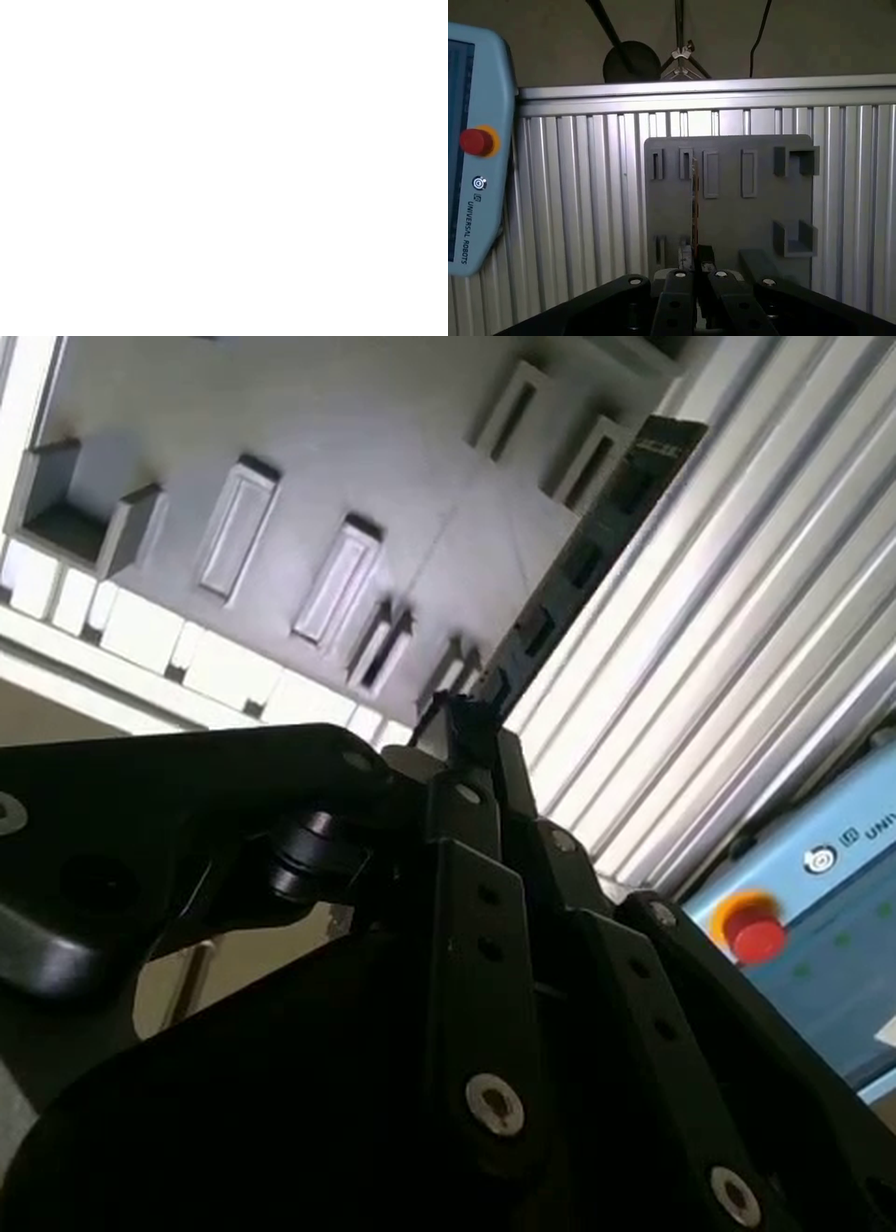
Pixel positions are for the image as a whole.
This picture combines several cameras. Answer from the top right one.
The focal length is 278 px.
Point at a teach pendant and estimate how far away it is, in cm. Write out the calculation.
Pixel: (477, 175)
Edge pixels: (482, 29), (482, 263)
Span in pixels = 263 - 29 = 234 px
Real span ~ 27.4 cm
Distance from the camera = focal length * real span / span in pixels = 278 * 27.4 / 234 = 32.6 cm
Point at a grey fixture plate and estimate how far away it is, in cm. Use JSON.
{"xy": [734, 211], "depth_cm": 34.6}
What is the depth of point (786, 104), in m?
0.342
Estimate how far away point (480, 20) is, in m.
1.215
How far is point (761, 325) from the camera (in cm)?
8.0
